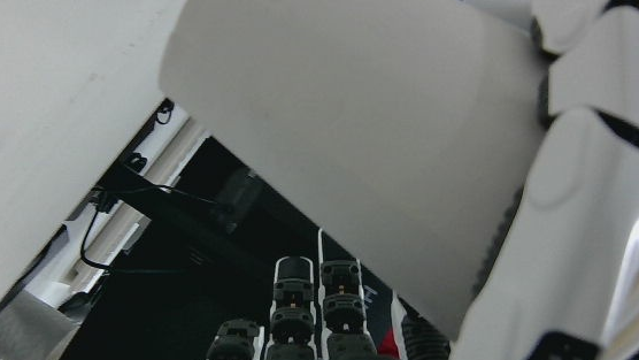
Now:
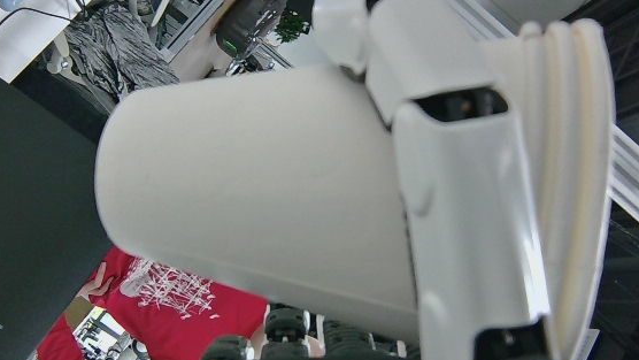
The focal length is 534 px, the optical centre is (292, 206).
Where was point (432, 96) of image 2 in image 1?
moved
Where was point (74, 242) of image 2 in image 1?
hidden
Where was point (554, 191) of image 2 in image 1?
out of view
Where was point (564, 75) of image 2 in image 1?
out of view
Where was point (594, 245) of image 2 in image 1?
out of view
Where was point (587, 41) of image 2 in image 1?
out of view
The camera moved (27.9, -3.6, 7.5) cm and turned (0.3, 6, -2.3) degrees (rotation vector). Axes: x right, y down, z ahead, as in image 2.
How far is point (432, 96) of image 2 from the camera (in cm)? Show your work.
In image 1: it moved, so can't triangulate
Depth by eye ≈ 8.6 cm
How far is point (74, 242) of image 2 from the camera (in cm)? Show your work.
In image 1: hidden, so can't triangulate
Depth by eye ≈ 56.6 cm
